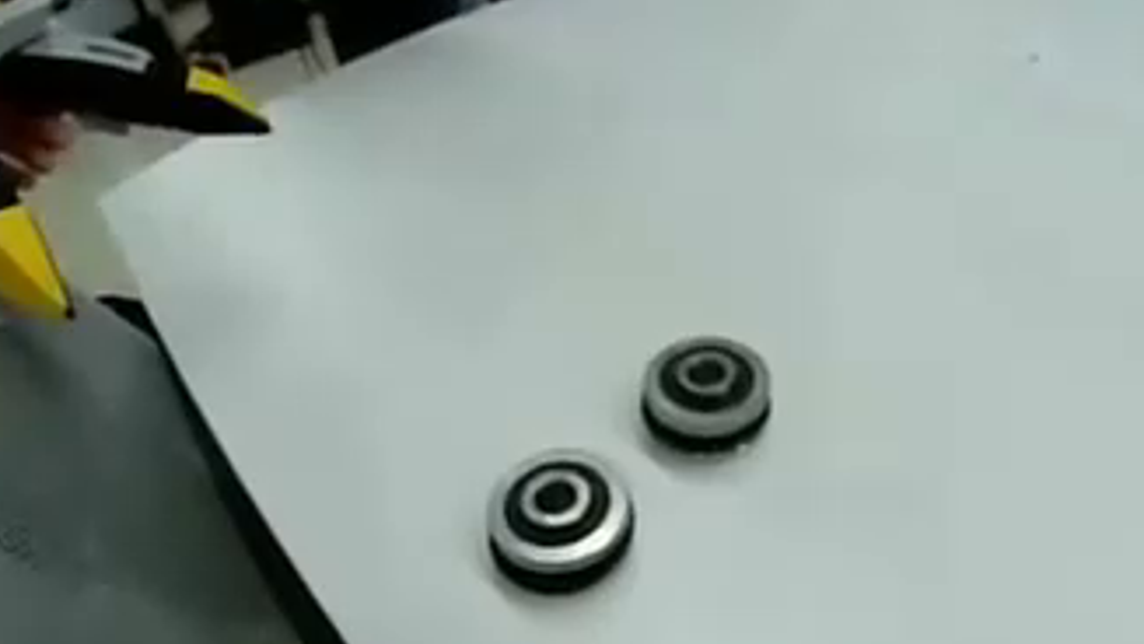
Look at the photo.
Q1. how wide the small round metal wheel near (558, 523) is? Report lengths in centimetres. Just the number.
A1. 4.1

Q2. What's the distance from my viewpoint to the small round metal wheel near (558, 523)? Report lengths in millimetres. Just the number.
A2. 202

